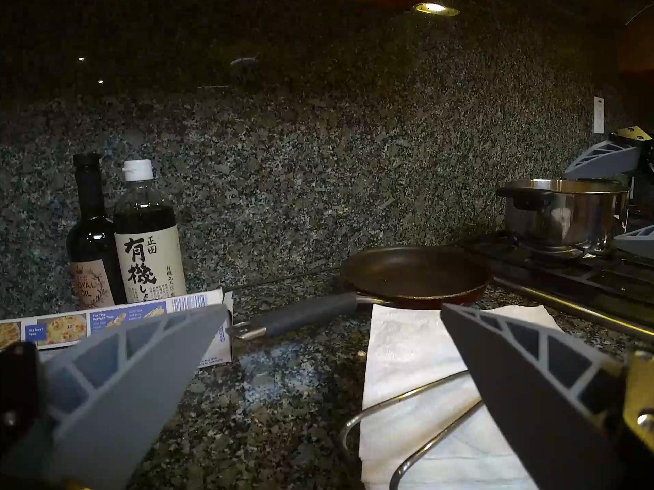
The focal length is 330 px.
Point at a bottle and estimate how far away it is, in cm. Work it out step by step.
Position in the image: (147, 233)
Opposite edges: (115, 234), (176, 225)
Size in the image = sqrt((176 - 115)^2 + (234 - 225)^2) = 62 px
True size ≈ 6.4 cm
Depth = focal length * true size / size in the image = 330 * 6.4 / 62 = 34.1 cm
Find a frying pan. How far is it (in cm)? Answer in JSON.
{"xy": [419, 278], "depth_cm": 48.7}
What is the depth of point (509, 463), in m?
0.149
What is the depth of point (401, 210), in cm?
62.5
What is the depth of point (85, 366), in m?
0.066
